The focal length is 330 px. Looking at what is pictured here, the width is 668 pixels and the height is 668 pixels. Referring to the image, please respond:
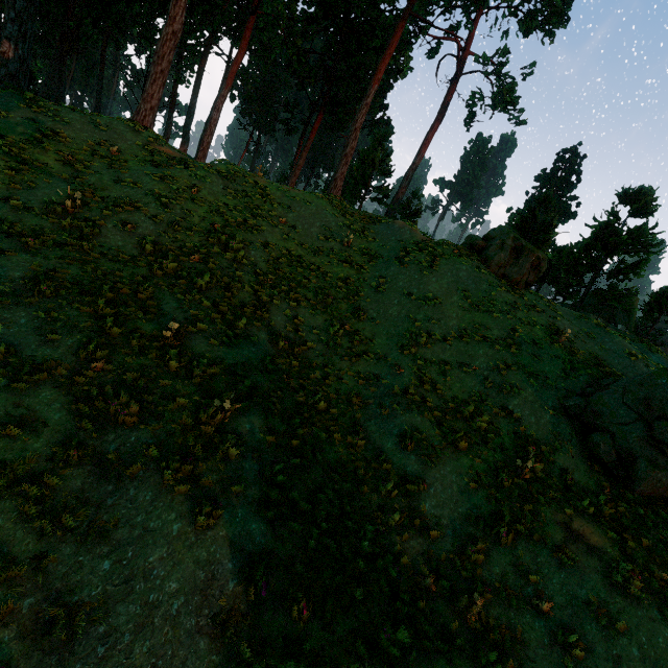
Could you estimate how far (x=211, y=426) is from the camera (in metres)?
7.57

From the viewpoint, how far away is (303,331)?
12773mm

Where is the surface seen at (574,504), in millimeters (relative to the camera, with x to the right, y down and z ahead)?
(6871, 4874, 9539)

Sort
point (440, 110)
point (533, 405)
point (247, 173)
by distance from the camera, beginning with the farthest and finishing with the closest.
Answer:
1. point (440, 110)
2. point (247, 173)
3. point (533, 405)

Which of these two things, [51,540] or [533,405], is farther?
[533,405]

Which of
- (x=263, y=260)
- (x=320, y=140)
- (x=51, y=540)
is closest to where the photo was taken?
(x=51, y=540)

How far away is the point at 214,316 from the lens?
10516mm

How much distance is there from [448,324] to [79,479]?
12944 millimetres

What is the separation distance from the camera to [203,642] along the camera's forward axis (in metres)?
5.30

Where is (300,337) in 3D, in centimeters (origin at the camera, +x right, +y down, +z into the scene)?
(-127, 14, 1255)

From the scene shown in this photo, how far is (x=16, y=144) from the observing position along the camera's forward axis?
40.9 ft

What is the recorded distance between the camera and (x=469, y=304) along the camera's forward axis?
15.3m

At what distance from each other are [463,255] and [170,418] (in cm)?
1599

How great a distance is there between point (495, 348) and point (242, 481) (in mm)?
10832

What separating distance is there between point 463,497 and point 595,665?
381 cm

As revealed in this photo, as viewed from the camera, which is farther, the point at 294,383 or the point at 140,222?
the point at 140,222

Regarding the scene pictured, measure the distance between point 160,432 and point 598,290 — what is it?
31.7 meters

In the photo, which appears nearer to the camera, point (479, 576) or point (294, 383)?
point (479, 576)

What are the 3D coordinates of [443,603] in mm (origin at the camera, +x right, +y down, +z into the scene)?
(2424, 5995, 7422)

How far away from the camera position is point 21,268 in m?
8.91

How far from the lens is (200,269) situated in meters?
12.2

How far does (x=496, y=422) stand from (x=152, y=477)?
10.5m

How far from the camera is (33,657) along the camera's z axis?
15.2ft
